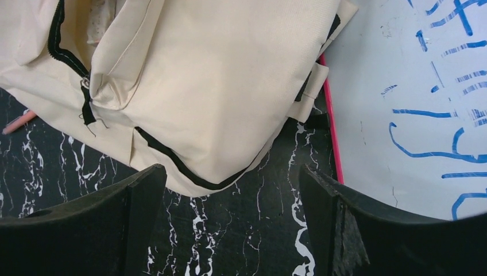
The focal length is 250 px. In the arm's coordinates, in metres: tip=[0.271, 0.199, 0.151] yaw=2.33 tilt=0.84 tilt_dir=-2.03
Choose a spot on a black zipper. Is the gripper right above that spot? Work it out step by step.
Black zipper: pixel (61, 54)
Going straight down, the gripper lands at: (255, 157)
Error right in the picture ≈ -0.171 m
Error up in the picture ≈ 0.087 m
Picture right, in the arm's axes = (cos(yaw), sin(yaw)) = (cos(2.33), sin(2.33)) = (-0.688, 0.725)
Picture up, in the arm's axes = (-sin(yaw), cos(yaw)) = (-0.725, -0.688)
Move = error right * picture right + error up * picture up = -0.171 * (-0.688, 0.725) + 0.087 * (-0.725, -0.688) = (0.055, -0.184) m
New position = tip + move = (0.271, 0.199) + (0.055, -0.184) = (0.326, 0.015) m
Length of the move = sqrt(0.055^2 + (-0.184)^2) = 0.192 m
Lined up (within 0.02 m)? 0.192 >= 0.02, so no
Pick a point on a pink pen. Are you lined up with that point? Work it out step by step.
Pink pen: pixel (20, 121)
Going straight down, the gripper lands at: (255, 157)
Error right in the picture ≈ -0.429 m
Error up in the picture ≈ 0.026 m
Picture right, in the arm's axes = (cos(yaw), sin(yaw)) = (cos(2.33), sin(2.33)) = (-0.688, 0.725)
Picture up, in the arm's axes = (-sin(yaw), cos(yaw)) = (-0.725, -0.688)
Move = error right * picture right + error up * picture up = -0.429 * (-0.688, 0.725) + 0.026 * (-0.725, -0.688) = (0.276, -0.329) m
New position = tip + move = (0.271, 0.199) + (0.276, -0.329) = (0.547, -0.130) m
Length of the move = sqrt(0.276^2 + (-0.329)^2) = 0.429 m
Lined up (within 0.02 m)? 0.429 >= 0.02, so no
